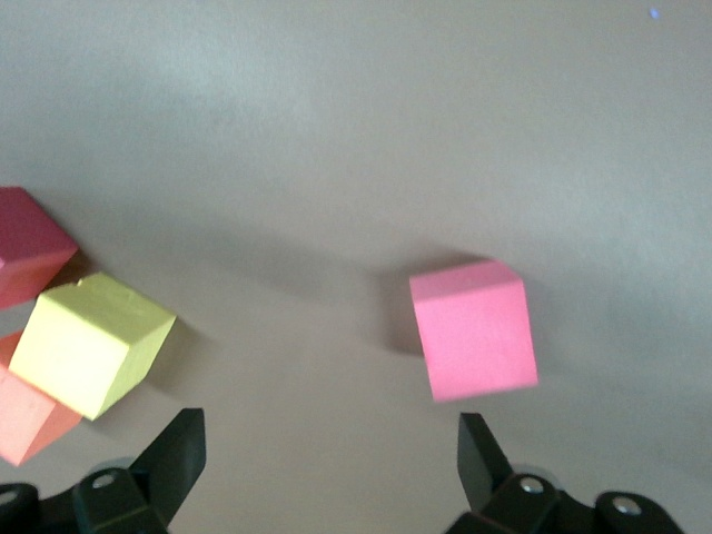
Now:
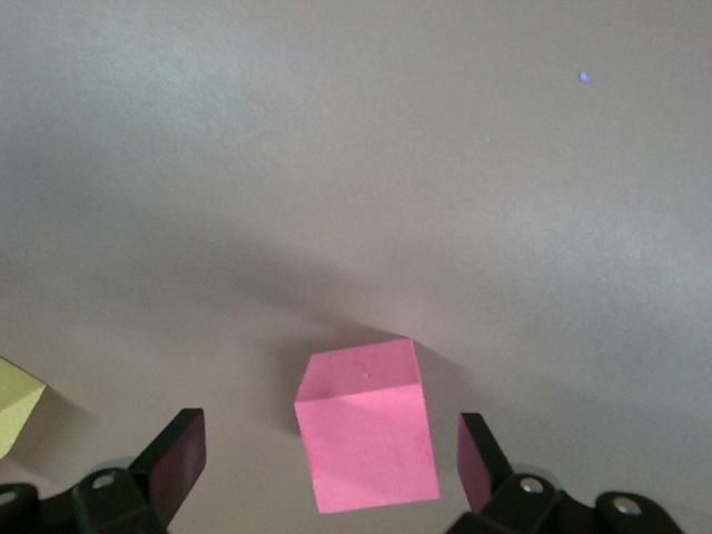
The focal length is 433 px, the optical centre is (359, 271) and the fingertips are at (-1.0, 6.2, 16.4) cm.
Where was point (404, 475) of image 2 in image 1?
[508, 364]
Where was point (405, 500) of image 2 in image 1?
[508, 385]
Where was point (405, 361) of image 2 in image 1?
[500, 269]
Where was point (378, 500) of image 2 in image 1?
[485, 386]
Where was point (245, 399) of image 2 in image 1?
[352, 322]
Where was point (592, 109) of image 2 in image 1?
[661, 44]
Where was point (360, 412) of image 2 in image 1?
[468, 310]
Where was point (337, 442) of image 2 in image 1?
[450, 336]
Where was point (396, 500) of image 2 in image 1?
[501, 386]
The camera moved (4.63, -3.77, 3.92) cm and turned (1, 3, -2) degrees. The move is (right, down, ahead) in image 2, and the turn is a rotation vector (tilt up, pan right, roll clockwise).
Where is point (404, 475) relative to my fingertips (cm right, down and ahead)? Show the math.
In image 1: (508, 364)
Lens distortion: small
Corrected for the turn = (508, 364) rotated by (-1, -3, 2) degrees = (480, 375)
Parallax in y = 375 − 475 = -100 px
Pixels from centre = 375 − 271 = 104 px
Depth = (focal length × move down − pixels from centre × move ahead) / parallax = (433 × (-3.77) − 104 × 3.92) / (-100) = (-1632.41 − 407.68) / (-100) = -2040.09 / (-100) = 20.4 cm
Right of the camera = (x − centre x) × depth / focal length = (404 − 359) × 20.4 / 433 = 2.1 cm
Down from the camera = (y − centre y) × depth / focal length = (475 − 271) × 20.4 / 433 = 9.6 cm
Offset = (right, down, depth) − fingertips = (2.1, 9.6, 20.4) − (-1.0, 6.2, 16.4) = (3.1, 3.4, 4.0) cm
Between the fingers? no
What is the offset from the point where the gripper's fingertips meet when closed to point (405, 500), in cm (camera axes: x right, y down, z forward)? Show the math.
In image 1: (508, 385)
Lens distortion: small
Corrected for the turn = (508, 385) rotated by (-1, -3, 2) degrees = (480, 396)
Parallax in y = 396 − 500 = -104 px
Pixels from centre = 396 − 271 = 125 px
Depth = (focal length × move down − pixels from centre × move ahead) / parallax = (433 × (-3.77) − 125 × 3.92) / (-104) = (-1632.41 − 490) / (-104) = -2122.41 / (-104) = 20.4 cm
Right of the camera = (x − centre x) × depth / focal length = (405 − 359) × 20.4 / 433 = 2.2 cm
Down from the camera = (y − centre y) × depth / focal length = (500 − 271) × 20.4 / 433 = 10.8 cm
Offset = (right, down, depth) − fingertips = (2.2, 10.8, 20.4) − (-1.0, 6.2, 16.4) = (3.2, 4.6, 4.0) cm
Between the fingers? no
